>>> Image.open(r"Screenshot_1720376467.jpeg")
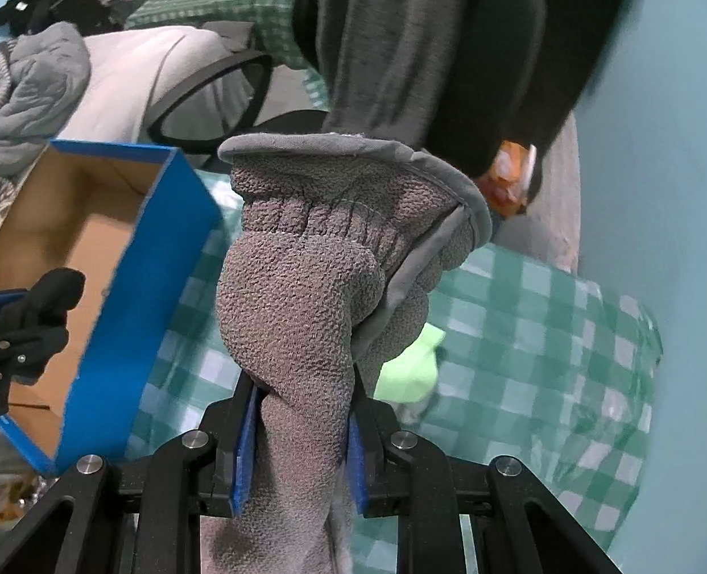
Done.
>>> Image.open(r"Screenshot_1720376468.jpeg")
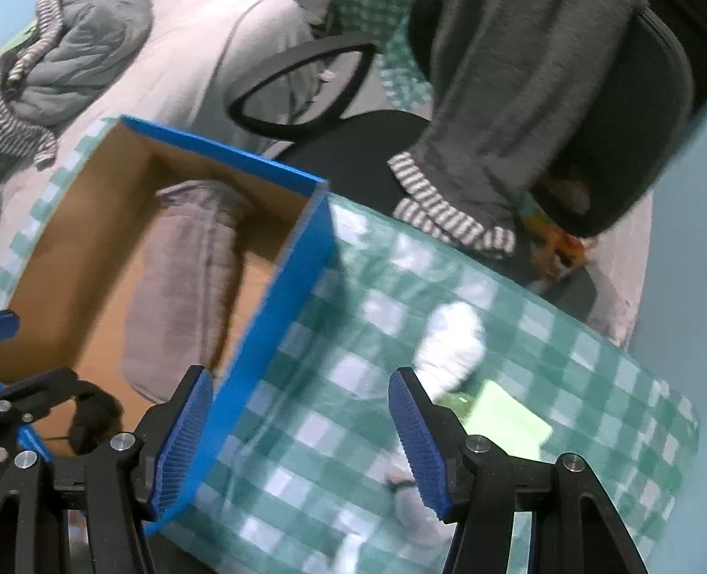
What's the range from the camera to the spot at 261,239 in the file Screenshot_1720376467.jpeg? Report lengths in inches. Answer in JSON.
{"value_in": 4.1}

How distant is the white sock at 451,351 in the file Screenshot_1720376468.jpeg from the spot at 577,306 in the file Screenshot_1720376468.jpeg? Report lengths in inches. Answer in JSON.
{"value_in": 9.5}

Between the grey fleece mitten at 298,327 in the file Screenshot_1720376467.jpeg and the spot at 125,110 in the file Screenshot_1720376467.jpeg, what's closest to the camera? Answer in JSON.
{"value": "grey fleece mitten at 298,327 in the file Screenshot_1720376467.jpeg"}

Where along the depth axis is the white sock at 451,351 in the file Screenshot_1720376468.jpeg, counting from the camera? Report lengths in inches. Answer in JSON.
{"value_in": 10.3}

